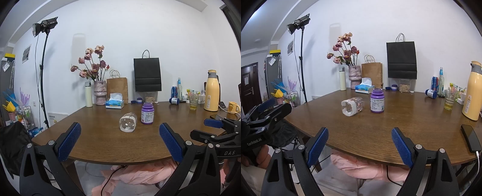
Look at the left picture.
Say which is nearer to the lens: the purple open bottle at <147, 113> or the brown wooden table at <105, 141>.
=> the brown wooden table
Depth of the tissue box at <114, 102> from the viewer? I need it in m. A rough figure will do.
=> 0.74 m
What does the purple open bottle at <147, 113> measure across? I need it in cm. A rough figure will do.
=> 6 cm
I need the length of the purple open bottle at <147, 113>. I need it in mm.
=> 105 mm
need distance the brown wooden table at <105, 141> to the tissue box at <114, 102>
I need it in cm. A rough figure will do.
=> 46 cm
